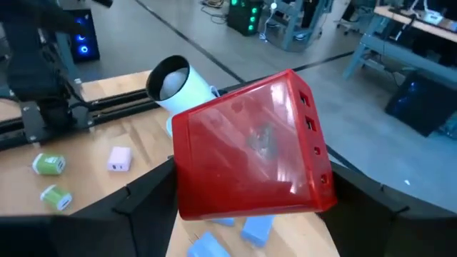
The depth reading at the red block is 8.0 centimeters.
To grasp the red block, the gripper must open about 5.7 centimeters.
